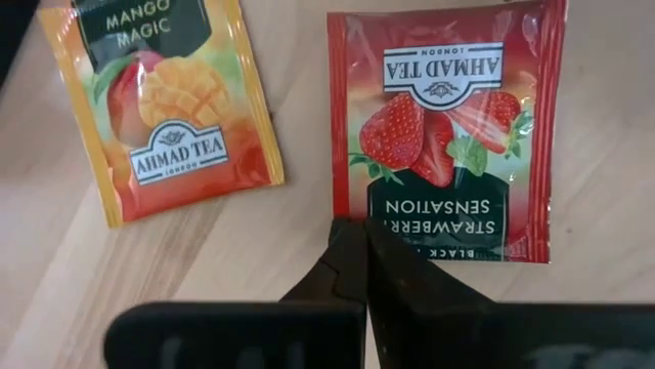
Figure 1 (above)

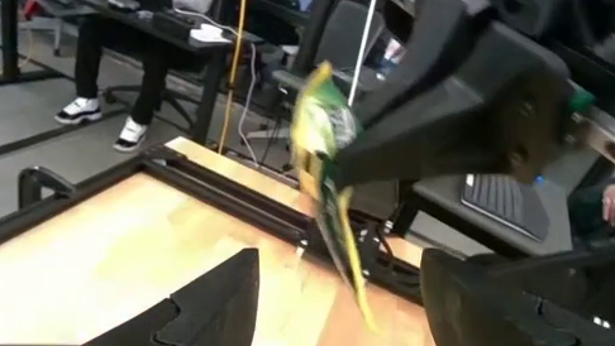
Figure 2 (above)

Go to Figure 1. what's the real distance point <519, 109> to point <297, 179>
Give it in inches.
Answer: 2.8
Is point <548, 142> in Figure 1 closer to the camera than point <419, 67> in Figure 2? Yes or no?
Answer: yes
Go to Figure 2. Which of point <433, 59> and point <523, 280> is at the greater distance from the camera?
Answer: point <523, 280>
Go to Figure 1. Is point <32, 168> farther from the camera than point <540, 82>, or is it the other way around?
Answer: point <32, 168>
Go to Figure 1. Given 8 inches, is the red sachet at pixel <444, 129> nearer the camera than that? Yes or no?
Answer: yes
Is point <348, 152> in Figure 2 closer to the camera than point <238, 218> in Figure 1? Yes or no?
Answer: no
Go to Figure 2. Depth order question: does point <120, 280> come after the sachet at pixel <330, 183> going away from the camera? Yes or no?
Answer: yes
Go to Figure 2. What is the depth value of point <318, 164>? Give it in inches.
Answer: 5.7
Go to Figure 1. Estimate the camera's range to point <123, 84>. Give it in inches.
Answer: 4.3
